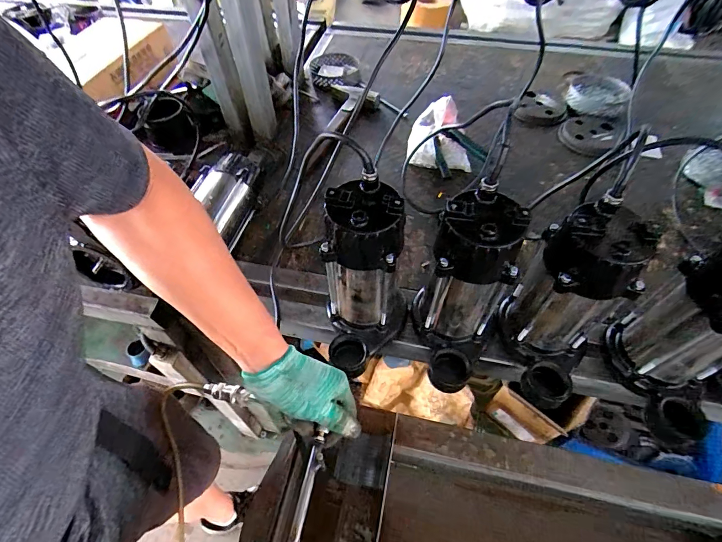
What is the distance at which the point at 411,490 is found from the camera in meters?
0.66

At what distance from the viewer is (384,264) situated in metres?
0.43

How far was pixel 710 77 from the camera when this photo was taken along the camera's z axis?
3.440 feet

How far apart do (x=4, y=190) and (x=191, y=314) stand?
7.79 inches

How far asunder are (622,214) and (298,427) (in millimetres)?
416

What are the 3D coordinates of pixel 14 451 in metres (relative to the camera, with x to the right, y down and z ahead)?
(-0.207, 0.108, 0.228)

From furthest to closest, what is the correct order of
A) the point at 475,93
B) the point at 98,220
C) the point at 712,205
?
the point at 475,93
the point at 712,205
the point at 98,220

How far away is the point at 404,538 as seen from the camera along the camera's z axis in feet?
2.01

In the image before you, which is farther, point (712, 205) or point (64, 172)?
point (712, 205)

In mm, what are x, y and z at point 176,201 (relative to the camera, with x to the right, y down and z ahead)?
(-182, -69, 375)

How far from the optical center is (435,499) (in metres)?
0.64

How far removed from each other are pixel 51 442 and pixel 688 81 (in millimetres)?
1502

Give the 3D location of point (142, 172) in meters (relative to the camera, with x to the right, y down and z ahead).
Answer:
(-0.191, -0.086, 0.331)

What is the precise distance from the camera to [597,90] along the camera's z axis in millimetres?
952

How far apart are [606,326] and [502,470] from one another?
267 millimetres

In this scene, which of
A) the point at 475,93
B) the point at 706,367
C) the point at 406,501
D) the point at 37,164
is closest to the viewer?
the point at 37,164

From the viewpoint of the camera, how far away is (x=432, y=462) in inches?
20.06

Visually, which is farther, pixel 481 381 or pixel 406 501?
pixel 481 381

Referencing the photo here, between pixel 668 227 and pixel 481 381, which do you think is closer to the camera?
pixel 668 227

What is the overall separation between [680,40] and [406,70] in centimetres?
85.5

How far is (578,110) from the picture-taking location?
0.92m

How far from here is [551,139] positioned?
890 mm

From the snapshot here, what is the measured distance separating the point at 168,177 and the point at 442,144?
0.59 m
